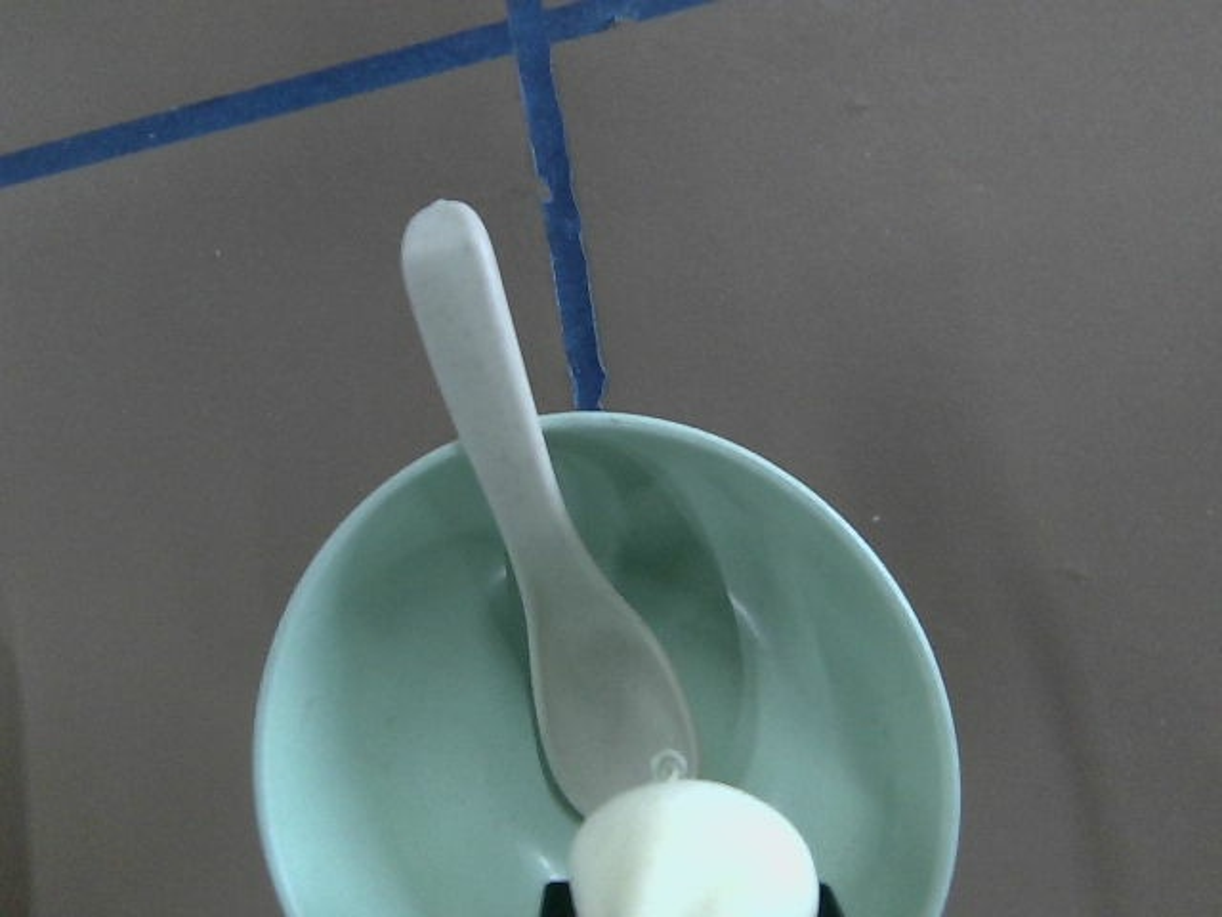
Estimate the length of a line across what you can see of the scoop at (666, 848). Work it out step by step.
True span ≈ 4.1 cm
Edges: (571, 848), (808, 848)
Span in pixels = 808 − 571 = 237 px
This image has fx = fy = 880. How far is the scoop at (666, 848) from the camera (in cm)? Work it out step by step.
Depth = focal length × true span ÷ span in pixels = 880 × 4.1 ÷ 237 = 15.2 cm
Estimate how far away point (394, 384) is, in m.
0.24
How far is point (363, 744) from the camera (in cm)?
19.8
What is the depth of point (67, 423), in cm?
25.3
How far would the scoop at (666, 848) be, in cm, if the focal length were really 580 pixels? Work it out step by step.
Depth = focal length × true span ÷ span in pixels = 580 × 4.1 ÷ 237 = 10.0 cm
